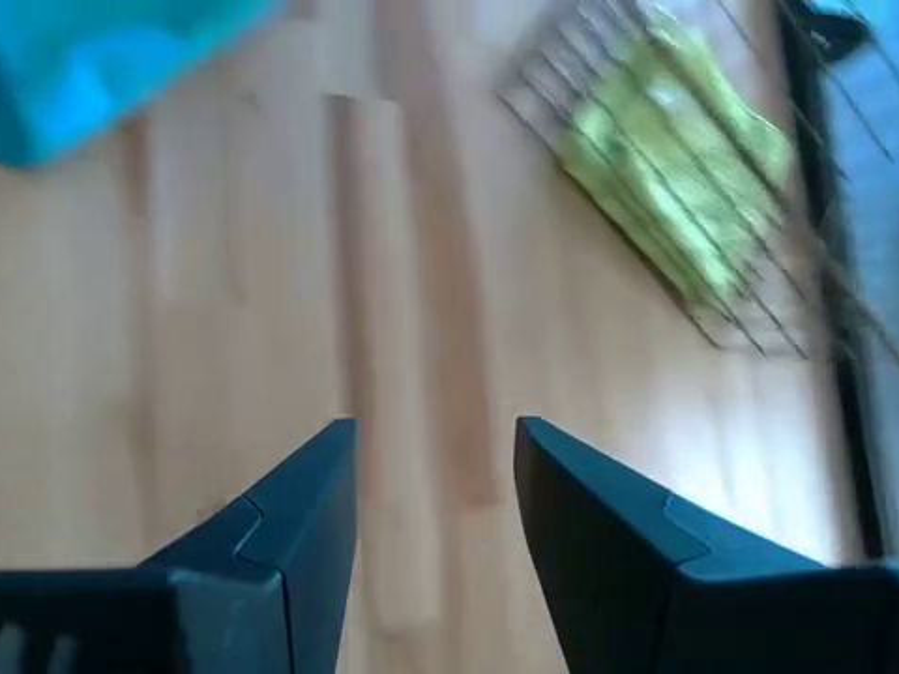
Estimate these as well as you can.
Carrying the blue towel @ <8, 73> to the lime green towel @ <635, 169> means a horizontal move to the right in the frame.
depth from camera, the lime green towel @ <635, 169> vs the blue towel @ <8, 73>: farther
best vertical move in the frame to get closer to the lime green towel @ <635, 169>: up
